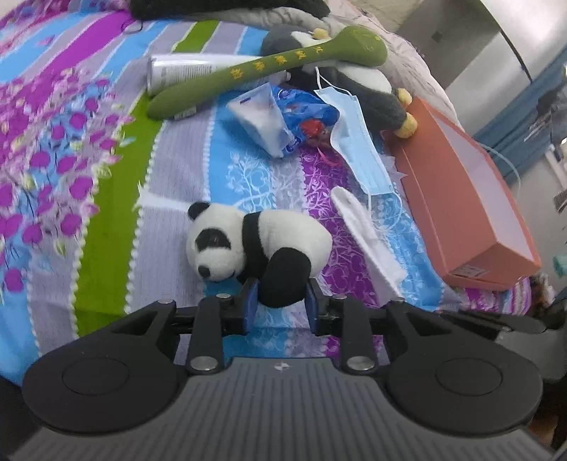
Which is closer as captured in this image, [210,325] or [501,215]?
[210,325]

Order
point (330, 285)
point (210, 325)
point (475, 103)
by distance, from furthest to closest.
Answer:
point (475, 103) > point (330, 285) > point (210, 325)

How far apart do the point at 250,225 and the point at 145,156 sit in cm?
14.1

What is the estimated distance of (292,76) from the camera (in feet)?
1.34

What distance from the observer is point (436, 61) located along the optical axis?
1646 millimetres

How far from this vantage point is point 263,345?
20.9cm

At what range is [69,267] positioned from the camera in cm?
15.6

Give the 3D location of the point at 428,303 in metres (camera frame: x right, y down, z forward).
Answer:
(0.192, 0.105, 0.304)

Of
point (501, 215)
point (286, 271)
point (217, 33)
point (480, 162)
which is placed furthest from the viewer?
point (480, 162)

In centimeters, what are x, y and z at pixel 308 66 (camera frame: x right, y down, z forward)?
(4.2, -26.1, 38.5)

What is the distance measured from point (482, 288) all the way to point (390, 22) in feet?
6.73

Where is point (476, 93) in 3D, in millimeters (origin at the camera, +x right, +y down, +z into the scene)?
(1609, -1085, 1577)

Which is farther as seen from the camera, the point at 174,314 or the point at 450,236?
the point at 450,236

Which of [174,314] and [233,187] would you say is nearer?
[174,314]

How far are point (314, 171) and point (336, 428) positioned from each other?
12.39 inches

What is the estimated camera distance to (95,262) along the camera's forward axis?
0.556 feet

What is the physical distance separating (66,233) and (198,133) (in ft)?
0.62

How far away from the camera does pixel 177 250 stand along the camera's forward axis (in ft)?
0.68

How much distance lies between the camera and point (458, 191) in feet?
1.05

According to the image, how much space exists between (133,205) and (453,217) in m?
0.39

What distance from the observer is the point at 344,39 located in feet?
1.23

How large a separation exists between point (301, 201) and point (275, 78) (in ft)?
0.70

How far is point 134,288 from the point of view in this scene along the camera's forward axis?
0.18 m
